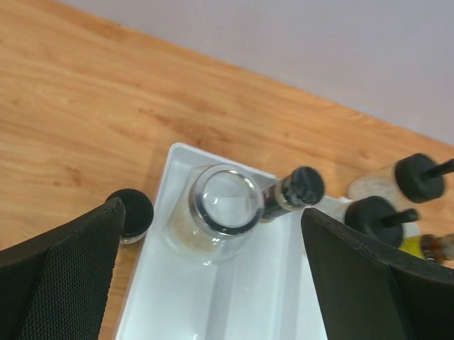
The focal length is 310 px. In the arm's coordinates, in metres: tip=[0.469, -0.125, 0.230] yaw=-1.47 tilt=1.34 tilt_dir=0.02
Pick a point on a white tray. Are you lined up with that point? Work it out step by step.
White tray: at (242, 299)
Where the gripper would land if it went straight down: (149, 270)
Error right in the image ≈ 0.110 m
Error up in the image ≈ -0.024 m
Image right, in the arm's axes = (cos(yaw), sin(yaw)) = (cos(-1.47), sin(-1.47)) = (0.101, -0.995)
Image up, in the arm's axes = (-sin(yaw), cos(yaw)) = (0.995, 0.101)
Move = error right × image right + error up × image up = 0.110 × (0.101, -0.995) + (-0.024) × (0.995, 0.101) = (-0.013, -0.112) m
Target = tip + move = (0.469, -0.125) + (-0.013, -0.112) = (0.456, -0.237) m
Distance to move = √((-0.013)² + (-0.112)²) = 0.113 m
Lined up (within 0.02 m)? 0.113 ≥ 0.02, so no
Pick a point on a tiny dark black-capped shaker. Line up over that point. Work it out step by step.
Tiny dark black-capped shaker: at (296, 193)
Where the gripper would land if it went straight down: (149, 270)
Error right in the image ≈ 0.121 m
Error up in the image ≈ 0.067 m
Image right, in the arm's axes = (cos(yaw), sin(yaw)) = (cos(-1.47), sin(-1.47)) = (0.101, -0.995)
Image up, in the arm's axes = (-sin(yaw), cos(yaw)) = (0.995, 0.101)
Move = error right × image right + error up × image up = 0.121 × (0.101, -0.995) + 0.067 × (0.995, 0.101) = (0.079, -0.114) m
Target = tip + move = (0.469, -0.125) + (0.079, -0.114) = (0.548, -0.239) m
Distance to move = √(0.079² + (-0.114)²) = 0.139 m
Lined up before the move (within 0.02 m)? 0.139 ≥ 0.02, so no
